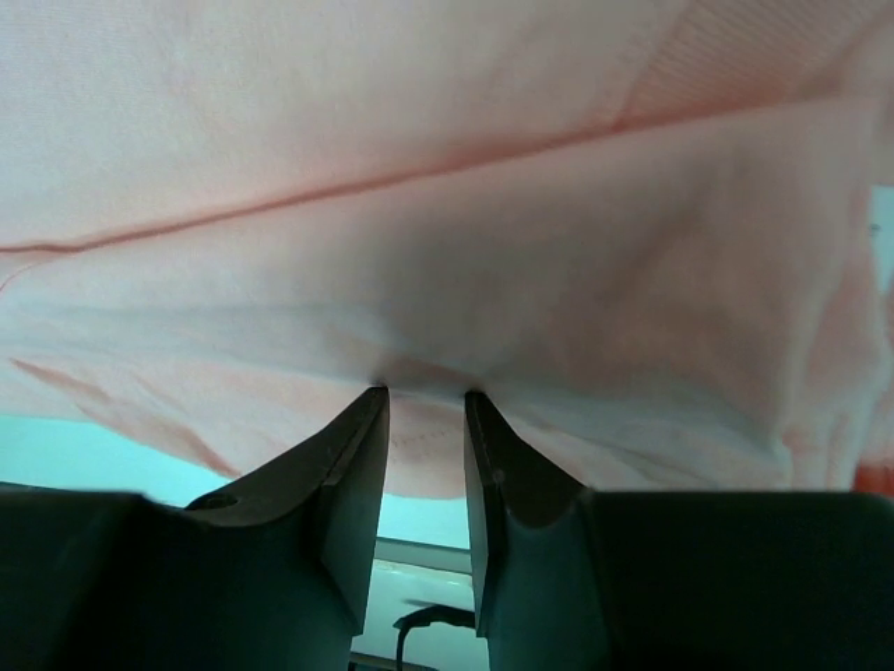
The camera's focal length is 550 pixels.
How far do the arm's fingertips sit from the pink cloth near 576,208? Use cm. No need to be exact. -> 7
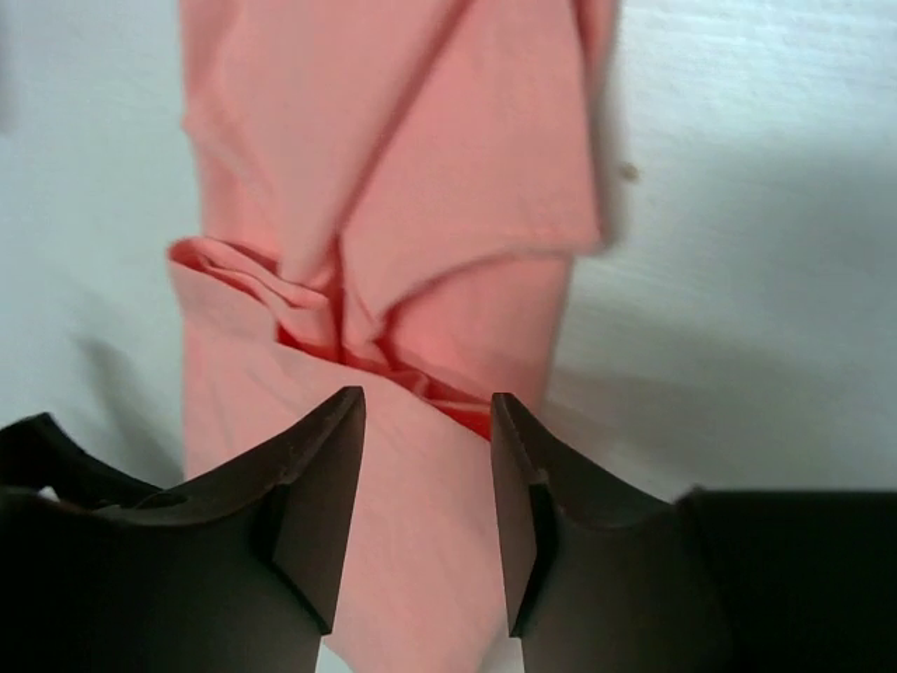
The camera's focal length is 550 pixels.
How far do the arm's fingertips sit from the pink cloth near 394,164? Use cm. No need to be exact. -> 11
